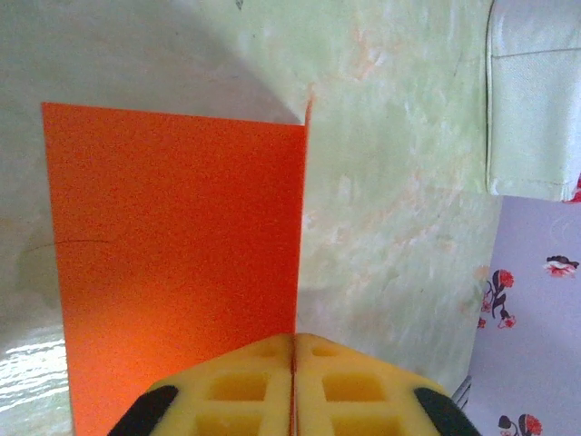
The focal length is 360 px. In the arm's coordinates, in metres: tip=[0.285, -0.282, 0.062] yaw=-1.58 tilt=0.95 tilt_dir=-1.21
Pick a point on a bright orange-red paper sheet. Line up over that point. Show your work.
Bright orange-red paper sheet: pixel (176, 208)
Where the gripper would land: (190, 285)
Error right in the picture ≈ -0.003 m
Error up in the picture ≈ 0.028 m
Picture right, in the arm's axes = (cos(yaw), sin(yaw)) = (cos(-1.58), sin(-1.58)) = (-0.009, -1.000)
Picture up, in the arm's axes = (-sin(yaw), cos(yaw)) = (1.000, -0.009)
Move = error right · picture right + error up · picture up = -0.003 · (-0.009, -1.000) + 0.028 · (1.000, -0.009) = (0.028, 0.003) m
New position = tip + move = (0.285, -0.282) + (0.028, 0.003) = (0.313, -0.279) m
Distance to move = √(0.028² + 0.003²) = 0.028 m
Lined up already (within 0.02 m)? 0.028 ≥ 0.02, so no
